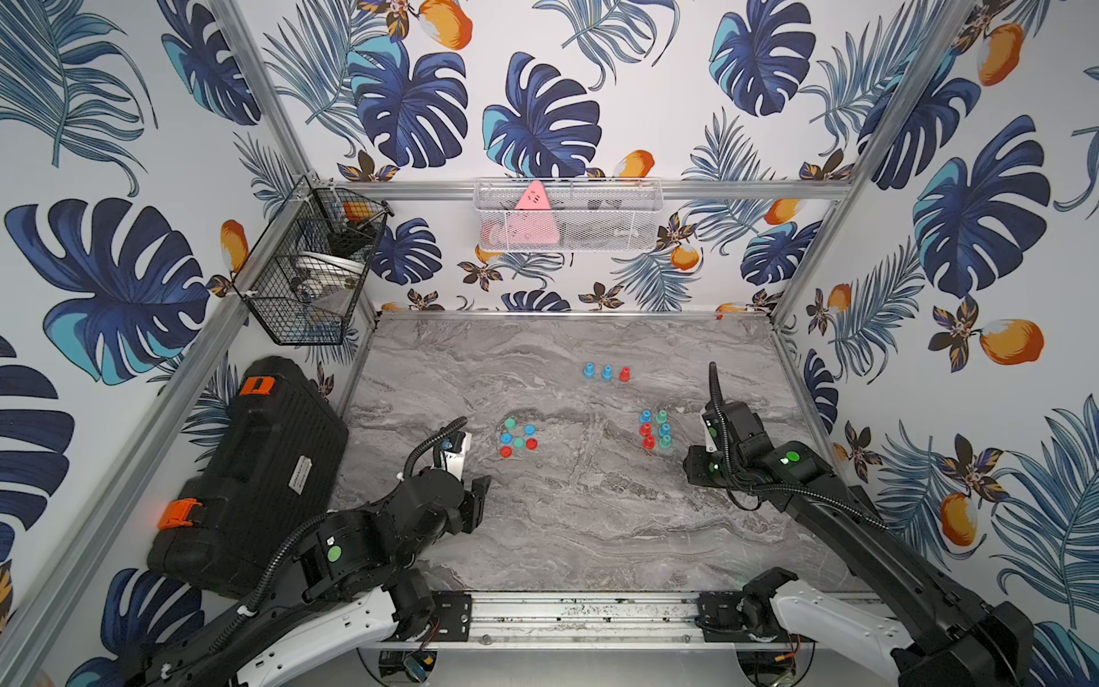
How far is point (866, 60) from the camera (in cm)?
77.5
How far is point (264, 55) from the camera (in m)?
0.765
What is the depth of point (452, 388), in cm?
108.0
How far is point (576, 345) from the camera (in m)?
1.169
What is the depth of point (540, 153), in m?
0.905
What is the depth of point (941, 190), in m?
0.746
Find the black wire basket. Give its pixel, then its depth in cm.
(305, 282), 84.4 cm
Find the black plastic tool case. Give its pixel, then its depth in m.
(281, 449), 0.742 m
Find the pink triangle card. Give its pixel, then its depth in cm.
(533, 220), 93.0 cm
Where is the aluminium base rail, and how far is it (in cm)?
(501, 619), 77.2 cm
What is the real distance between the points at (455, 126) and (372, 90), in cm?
15.9
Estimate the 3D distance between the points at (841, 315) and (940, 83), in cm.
45.6
